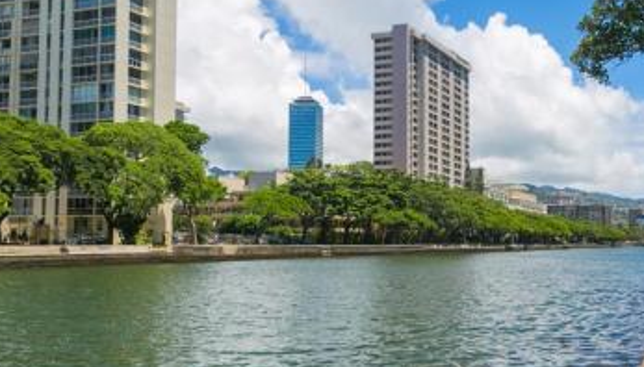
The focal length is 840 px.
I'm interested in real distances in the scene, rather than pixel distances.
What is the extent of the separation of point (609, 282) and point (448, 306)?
19.2 meters

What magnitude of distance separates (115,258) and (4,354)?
157 ft

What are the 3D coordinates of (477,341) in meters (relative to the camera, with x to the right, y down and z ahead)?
(3.28, 3.33, 17.52)

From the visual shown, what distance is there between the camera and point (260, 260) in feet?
251

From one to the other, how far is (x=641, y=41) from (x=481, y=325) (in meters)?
7.88

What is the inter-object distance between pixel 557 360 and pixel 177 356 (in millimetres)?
6922

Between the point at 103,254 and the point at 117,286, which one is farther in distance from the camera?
the point at 103,254

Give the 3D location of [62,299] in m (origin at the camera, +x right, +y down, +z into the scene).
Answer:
(-8.66, 3.90, 29.60)

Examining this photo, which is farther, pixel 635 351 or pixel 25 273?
pixel 25 273

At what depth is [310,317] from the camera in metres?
23.1

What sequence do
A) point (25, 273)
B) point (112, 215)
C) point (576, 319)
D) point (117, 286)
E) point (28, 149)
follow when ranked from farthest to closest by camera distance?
point (112, 215), point (28, 149), point (25, 273), point (117, 286), point (576, 319)

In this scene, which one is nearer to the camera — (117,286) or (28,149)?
(117,286)

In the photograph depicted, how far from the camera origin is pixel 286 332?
1963cm

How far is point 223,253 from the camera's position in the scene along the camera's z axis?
76.1m

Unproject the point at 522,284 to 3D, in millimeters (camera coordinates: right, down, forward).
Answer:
(9630, 4860, 39775)

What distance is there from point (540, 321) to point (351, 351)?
300 inches

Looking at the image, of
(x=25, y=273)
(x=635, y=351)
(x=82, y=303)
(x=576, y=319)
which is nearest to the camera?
(x=635, y=351)

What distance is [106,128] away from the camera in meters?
73.0

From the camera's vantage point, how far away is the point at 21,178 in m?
59.8

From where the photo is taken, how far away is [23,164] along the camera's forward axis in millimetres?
59024

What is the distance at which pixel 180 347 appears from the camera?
56.4 ft

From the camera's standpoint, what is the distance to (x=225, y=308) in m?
26.4

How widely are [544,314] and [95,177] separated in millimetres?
49167
